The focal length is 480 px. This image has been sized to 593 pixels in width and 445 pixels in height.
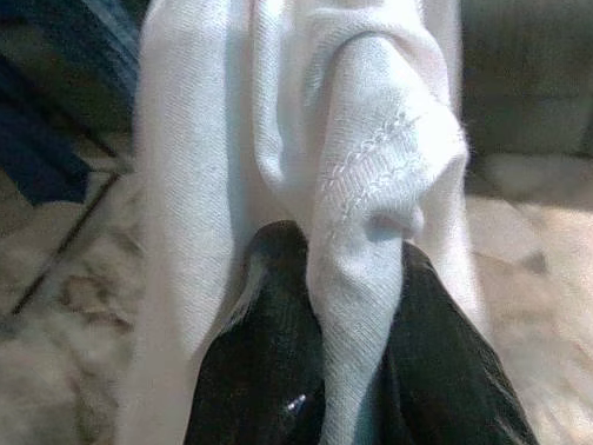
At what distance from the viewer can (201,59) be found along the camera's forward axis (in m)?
0.09

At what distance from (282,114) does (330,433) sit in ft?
0.17

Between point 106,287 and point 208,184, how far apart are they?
1.12m

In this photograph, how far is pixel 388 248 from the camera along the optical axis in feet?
0.21

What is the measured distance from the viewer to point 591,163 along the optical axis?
0.95m

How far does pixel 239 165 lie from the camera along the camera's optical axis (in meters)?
0.09

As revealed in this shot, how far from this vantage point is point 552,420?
0.74 m

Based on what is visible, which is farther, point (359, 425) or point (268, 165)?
point (268, 165)

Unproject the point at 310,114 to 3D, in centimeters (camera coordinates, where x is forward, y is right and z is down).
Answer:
(8.0, 0.2, -1.8)

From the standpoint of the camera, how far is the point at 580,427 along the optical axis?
73.0cm

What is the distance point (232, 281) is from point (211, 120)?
1.23 inches

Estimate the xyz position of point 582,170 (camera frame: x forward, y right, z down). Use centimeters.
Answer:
(95.3, 58.3, -10.7)

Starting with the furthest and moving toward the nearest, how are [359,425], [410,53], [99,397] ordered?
[99,397], [410,53], [359,425]

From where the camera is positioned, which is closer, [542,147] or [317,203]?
[317,203]

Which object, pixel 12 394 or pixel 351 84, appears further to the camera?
pixel 12 394

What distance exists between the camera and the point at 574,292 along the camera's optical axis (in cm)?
83.5

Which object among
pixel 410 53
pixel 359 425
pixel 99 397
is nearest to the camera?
pixel 359 425

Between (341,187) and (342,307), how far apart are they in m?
0.01

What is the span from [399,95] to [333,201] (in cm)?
1.8

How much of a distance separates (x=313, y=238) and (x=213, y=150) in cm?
3.7

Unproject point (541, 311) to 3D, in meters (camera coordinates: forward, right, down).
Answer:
(0.831, 0.433, 0.157)

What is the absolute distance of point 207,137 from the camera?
9.2cm

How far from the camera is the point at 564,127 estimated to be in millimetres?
871
